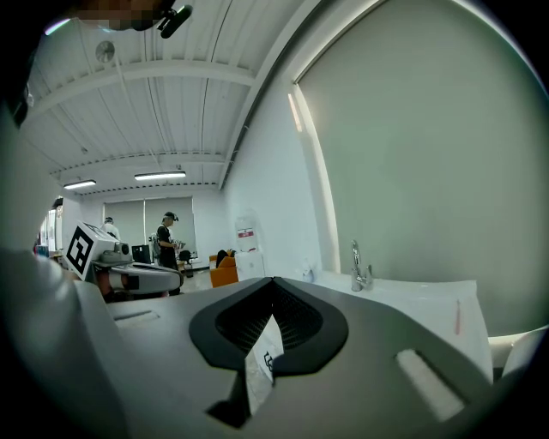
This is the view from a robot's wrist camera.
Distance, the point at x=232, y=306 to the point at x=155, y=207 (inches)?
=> 202.2 in.
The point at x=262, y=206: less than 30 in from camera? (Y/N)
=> N.
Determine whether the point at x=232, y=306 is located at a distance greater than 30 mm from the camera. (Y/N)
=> Y.
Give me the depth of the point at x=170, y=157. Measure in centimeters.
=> 215.3 cm.
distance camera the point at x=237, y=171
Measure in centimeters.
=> 243.9 cm.
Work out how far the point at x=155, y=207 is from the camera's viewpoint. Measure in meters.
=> 3.357 m.
